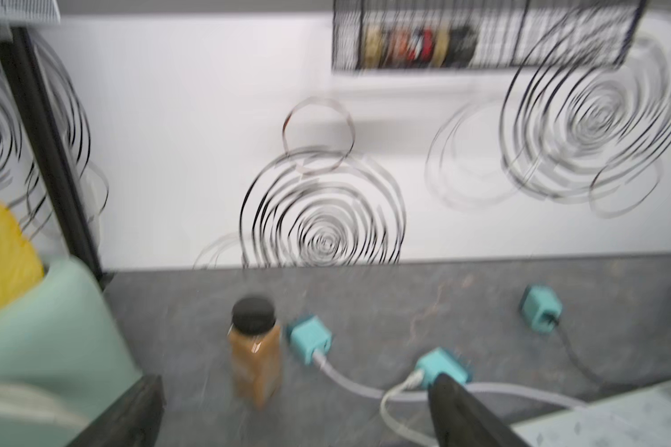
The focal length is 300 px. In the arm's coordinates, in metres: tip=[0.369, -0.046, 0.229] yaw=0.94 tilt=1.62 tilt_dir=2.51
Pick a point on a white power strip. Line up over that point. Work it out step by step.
White power strip: pixel (574, 429)
Spot straight below the gripper: below the picture
Error right in the picture: about 0.257 m
Error up in the picture: about 0.104 m
Picture right, in the arm's axes = (cos(yaw), sin(yaw)) = (cos(0.94), sin(0.94)) = (0.590, 0.808)
Picture up, in the arm's axes = (-sin(yaw), cos(yaw)) = (-0.808, 0.590)
Move = error right * picture right + error up * picture up = 0.257 * (0.590, 0.808) + 0.104 * (-0.808, 0.590) = (0.068, 0.269) m
New position = tip + move = (0.369, -0.046) + (0.068, 0.269) = (0.437, 0.223) m
Distance to move = sqrt(0.068^2 + 0.269^2) = 0.277 m
Already lined up (within 0.02 m)? 0.277 >= 0.02, so no
